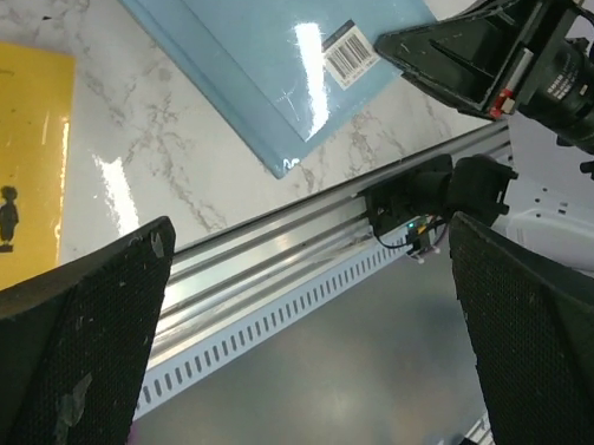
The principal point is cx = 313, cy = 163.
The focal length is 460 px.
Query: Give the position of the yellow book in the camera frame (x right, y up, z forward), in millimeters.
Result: (-239, 51, 350)
